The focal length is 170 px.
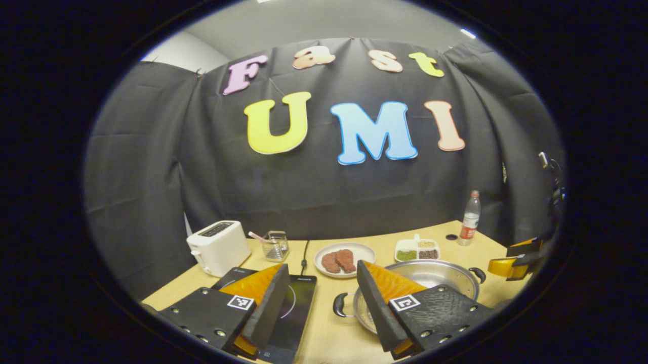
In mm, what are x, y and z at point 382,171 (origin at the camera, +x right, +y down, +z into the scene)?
(270, -72, 702)

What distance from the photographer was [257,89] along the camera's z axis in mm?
720

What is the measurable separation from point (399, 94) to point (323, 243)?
927mm

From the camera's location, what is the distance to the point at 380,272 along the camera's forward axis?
0.401ft

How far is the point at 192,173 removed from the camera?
745 mm

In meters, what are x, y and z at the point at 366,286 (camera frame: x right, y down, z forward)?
(0.036, 0.098, 0.109)

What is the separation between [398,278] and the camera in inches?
4.12

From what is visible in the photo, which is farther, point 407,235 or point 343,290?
point 407,235

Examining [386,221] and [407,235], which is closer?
[407,235]

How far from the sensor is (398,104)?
64.9 centimetres

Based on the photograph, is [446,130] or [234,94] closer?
[446,130]

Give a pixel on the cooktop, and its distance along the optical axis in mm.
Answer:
(298,303), 272 mm

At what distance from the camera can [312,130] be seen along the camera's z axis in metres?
0.697

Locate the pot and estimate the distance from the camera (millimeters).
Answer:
[435,278], 283 millimeters

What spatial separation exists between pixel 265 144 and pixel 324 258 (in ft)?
2.045

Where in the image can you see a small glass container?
(275,244)

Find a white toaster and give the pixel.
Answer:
[218,247]

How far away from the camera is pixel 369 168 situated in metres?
0.704

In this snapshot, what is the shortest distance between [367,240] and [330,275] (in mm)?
294

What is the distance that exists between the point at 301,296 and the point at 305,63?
1.177m

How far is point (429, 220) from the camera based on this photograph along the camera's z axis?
707 millimetres
